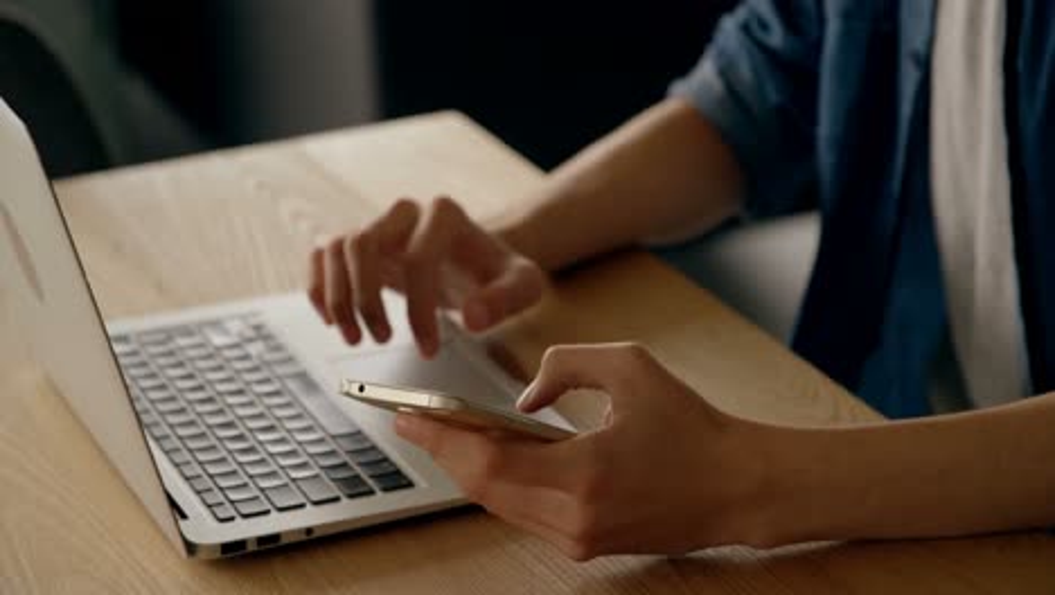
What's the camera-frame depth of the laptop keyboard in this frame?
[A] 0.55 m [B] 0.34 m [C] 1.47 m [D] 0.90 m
[C] 1.47 m
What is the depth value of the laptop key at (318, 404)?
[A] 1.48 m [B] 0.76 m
[A] 1.48 m
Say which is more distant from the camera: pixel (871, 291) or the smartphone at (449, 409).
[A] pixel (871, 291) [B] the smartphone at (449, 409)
[A] pixel (871, 291)
